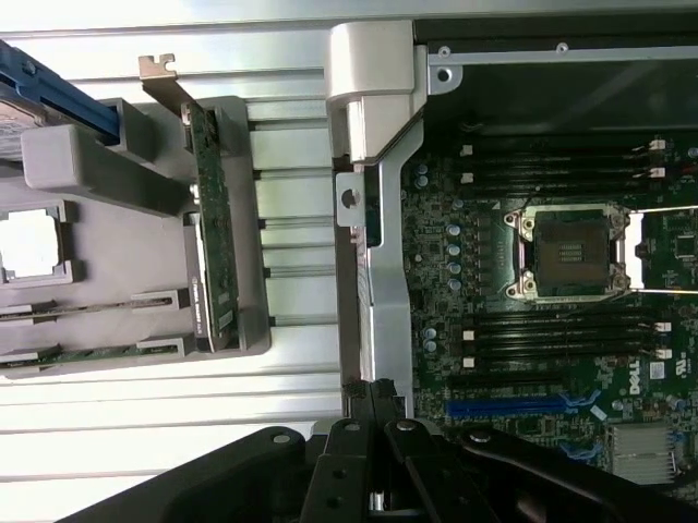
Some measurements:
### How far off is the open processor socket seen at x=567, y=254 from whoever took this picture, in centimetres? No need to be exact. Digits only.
33

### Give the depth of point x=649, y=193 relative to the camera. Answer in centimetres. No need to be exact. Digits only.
33

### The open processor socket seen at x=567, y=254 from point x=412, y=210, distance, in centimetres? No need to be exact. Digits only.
12

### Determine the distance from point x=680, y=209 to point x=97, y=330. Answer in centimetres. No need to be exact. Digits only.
47

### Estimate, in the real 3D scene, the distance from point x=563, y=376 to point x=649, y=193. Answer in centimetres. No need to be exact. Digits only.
16

